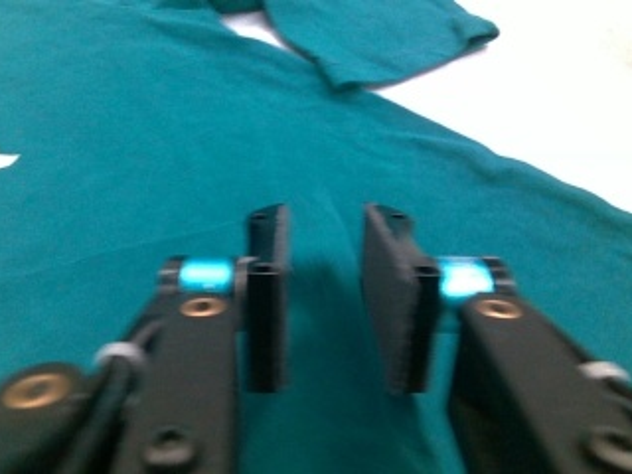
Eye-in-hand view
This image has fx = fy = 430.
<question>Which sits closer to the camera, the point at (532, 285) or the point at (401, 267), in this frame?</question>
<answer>The point at (401, 267)</answer>
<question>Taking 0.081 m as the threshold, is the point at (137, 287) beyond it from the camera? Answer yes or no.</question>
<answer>Yes</answer>
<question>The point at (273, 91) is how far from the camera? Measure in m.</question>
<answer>About 0.198 m</answer>
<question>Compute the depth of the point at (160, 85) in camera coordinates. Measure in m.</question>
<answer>About 0.188 m</answer>
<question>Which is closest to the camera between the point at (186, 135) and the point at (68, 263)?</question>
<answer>The point at (68, 263)</answer>
